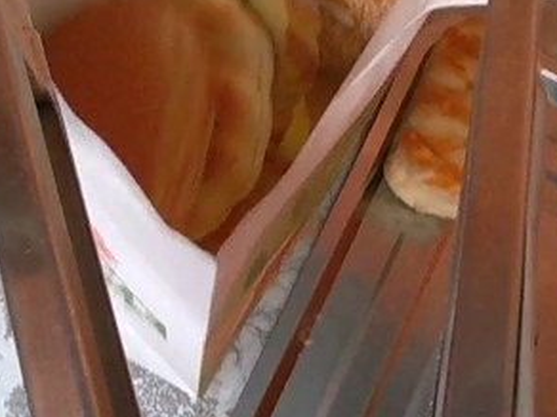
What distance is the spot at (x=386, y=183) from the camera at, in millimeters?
425mm
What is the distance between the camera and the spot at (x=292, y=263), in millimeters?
407mm
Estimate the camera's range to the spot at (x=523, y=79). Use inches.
3.8in
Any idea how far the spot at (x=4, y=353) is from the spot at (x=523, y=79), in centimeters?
33.6cm
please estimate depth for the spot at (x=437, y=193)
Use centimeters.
38.8cm
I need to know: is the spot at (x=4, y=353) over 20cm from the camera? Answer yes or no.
yes
